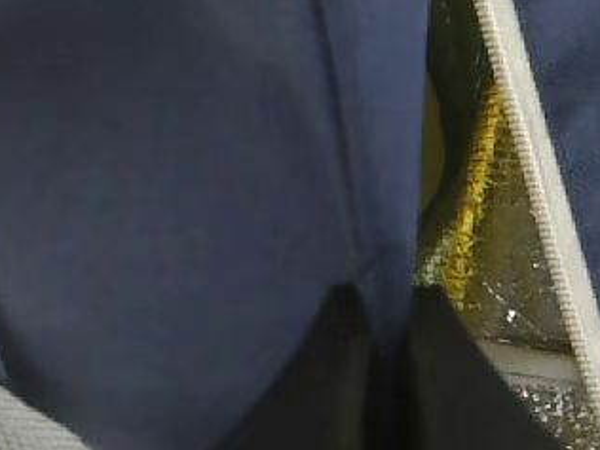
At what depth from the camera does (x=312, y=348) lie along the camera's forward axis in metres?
0.103

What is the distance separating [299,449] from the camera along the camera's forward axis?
3.22 inches

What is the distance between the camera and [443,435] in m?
0.084

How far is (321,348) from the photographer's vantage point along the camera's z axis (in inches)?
3.99

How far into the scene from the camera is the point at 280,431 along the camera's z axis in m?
0.085

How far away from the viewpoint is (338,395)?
0.298 feet

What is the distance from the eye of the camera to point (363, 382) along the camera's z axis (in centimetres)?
9.6

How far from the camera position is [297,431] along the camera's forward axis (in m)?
0.085
